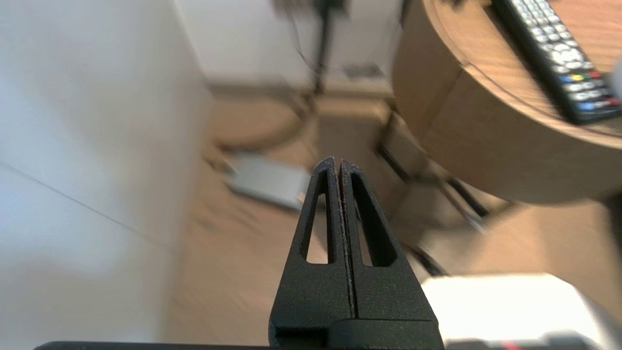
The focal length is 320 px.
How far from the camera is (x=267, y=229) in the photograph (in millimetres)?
925

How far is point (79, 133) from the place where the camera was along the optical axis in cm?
49.5

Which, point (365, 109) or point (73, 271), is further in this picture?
point (365, 109)

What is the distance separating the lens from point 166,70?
77.6cm

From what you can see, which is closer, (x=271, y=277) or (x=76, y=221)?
(x=76, y=221)

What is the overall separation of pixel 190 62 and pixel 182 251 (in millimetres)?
548

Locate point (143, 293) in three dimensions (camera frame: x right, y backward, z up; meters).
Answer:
(-0.386, -0.717, -0.269)

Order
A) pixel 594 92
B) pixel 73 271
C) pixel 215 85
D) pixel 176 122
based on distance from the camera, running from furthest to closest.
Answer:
pixel 215 85 → pixel 176 122 → pixel 73 271 → pixel 594 92

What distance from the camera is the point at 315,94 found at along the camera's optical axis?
1.108 meters

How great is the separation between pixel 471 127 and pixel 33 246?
0.597m

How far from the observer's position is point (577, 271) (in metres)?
0.899

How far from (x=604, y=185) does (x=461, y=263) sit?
0.616 meters

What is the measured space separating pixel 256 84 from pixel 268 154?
24.7 centimetres

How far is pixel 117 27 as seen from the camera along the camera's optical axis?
576 millimetres

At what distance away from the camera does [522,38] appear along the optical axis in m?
0.357

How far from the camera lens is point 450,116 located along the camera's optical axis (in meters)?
0.404

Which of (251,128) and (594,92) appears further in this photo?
(251,128)

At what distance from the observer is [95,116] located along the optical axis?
0.531 meters

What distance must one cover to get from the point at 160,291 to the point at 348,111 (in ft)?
2.651

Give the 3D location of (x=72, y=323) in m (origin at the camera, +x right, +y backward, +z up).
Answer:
(-0.385, -0.501, -0.238)

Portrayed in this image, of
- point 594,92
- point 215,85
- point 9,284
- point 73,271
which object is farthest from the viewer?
point 215,85

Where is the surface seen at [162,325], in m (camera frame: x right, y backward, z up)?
(-0.387, -0.810, -0.388)

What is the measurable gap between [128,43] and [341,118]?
0.685 metres
